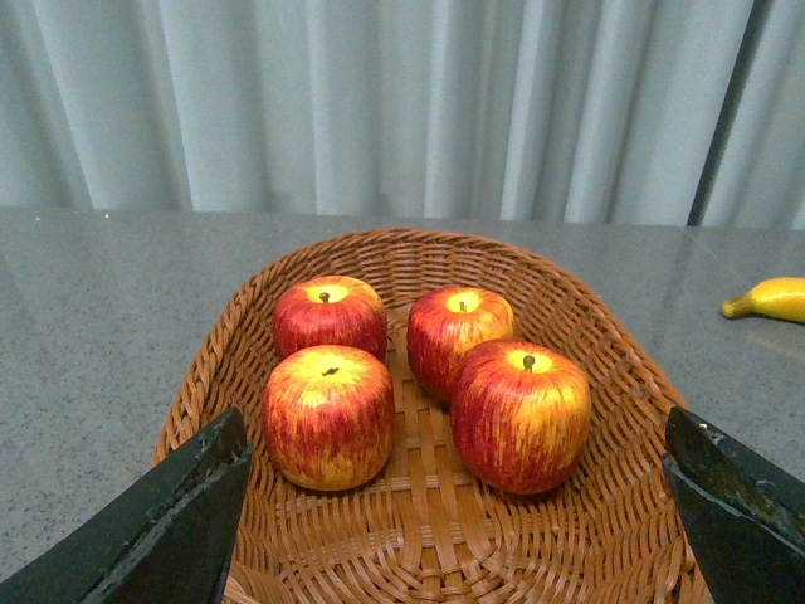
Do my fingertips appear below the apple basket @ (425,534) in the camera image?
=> no
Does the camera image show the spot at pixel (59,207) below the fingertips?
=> no
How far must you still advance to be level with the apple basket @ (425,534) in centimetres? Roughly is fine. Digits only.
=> 7
